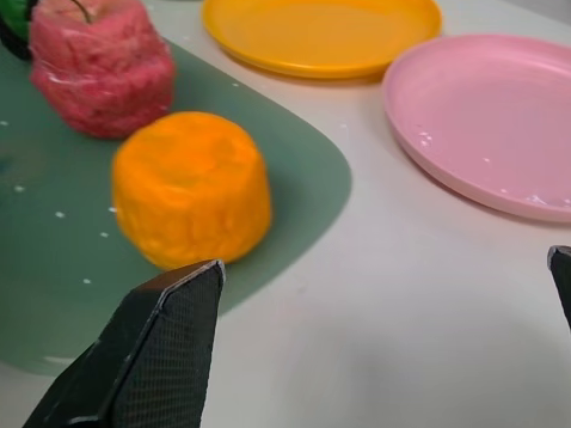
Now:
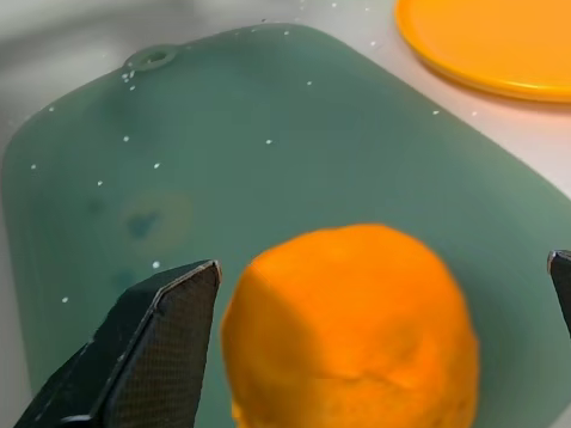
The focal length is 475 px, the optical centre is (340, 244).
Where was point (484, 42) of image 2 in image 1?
[270, 40]
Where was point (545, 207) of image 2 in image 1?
[309, 139]
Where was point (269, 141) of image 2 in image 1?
hidden
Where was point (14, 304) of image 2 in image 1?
out of view
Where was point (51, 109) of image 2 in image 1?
out of view
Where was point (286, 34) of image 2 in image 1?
hidden
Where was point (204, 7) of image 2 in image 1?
hidden
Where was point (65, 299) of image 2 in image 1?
out of view
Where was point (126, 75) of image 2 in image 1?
out of view
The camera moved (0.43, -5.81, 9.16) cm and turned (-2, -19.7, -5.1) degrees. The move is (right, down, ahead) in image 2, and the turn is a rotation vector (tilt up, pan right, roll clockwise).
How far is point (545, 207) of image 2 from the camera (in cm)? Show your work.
In image 1: (309, 139)
Lens distortion: small
With the camera's turn undone = (309, 139) rotated by (2, 19.7, 5.1) degrees = (487, 122)
Parallax in y = 122 − 207 = -85 px
Pixels from centre = 122 − 244 = -122 px
Depth = (focal length × move down − pixels from centre × move ahead) ÷ parallax = (475 × (-5.81) − (-122) × 9.16) ÷ (-85) = (-2759.75 − (-1117.52)) ÷ (-85) = -1642.23 ÷ (-85) = 19.3 cm
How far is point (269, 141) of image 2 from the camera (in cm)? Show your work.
In image 1: hidden, so can't triangulate
Depth by eye ≈ 24.5 cm
